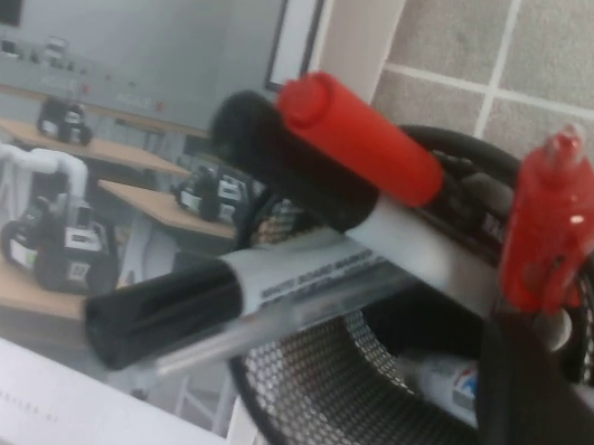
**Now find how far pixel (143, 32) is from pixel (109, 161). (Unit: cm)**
about 5.3 cm

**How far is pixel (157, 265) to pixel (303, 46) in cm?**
about 10.4 cm

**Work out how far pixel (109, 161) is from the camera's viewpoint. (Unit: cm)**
about 27.9 cm

